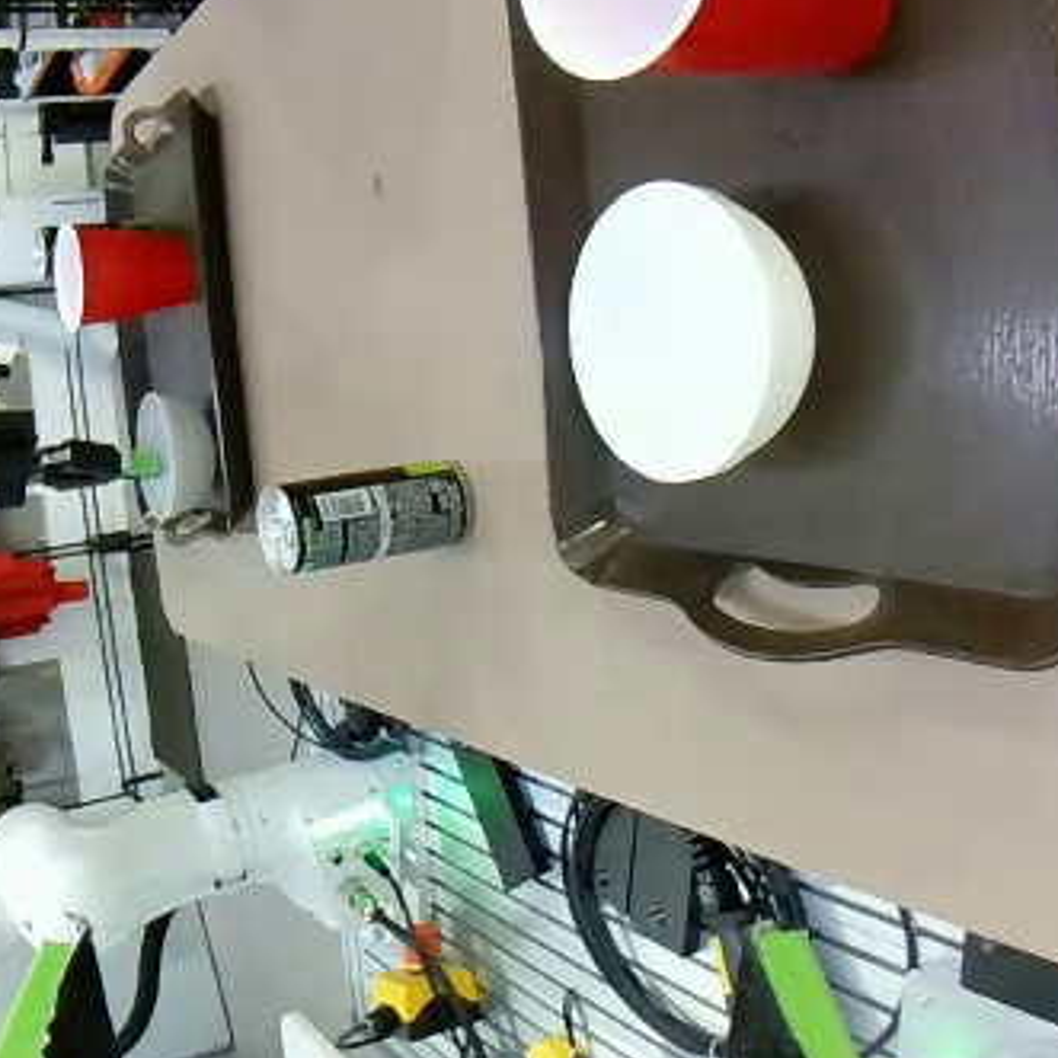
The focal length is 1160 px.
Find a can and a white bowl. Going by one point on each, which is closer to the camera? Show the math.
Can: pixel (343, 519), depth ≈ 62.6 cm
White bowl: pixel (692, 318), depth ≈ 40.0 cm
Depths: 40.0 < 62.6
Closer: white bowl
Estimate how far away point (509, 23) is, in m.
0.516
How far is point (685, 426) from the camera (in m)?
0.414
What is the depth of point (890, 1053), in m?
0.629
